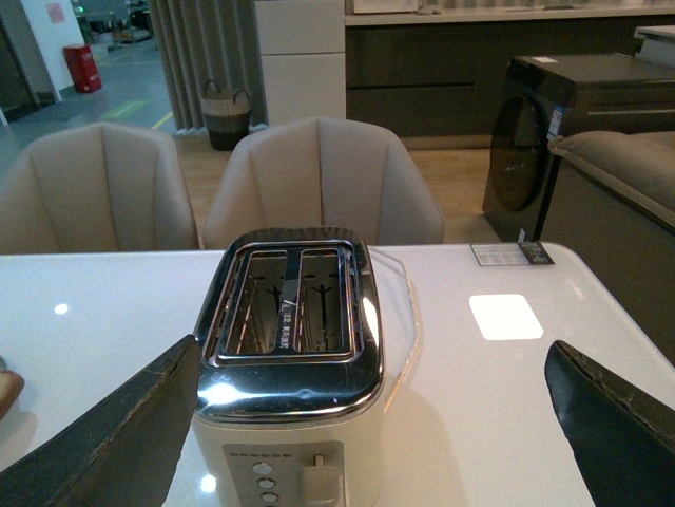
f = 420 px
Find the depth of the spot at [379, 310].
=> ~362 mm
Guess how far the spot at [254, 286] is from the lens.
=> ~406 mm
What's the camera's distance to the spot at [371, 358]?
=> ~303 mm
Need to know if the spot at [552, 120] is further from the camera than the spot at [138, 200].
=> yep
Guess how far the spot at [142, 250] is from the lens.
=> ~1003 mm
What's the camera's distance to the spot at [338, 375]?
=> ~290 mm
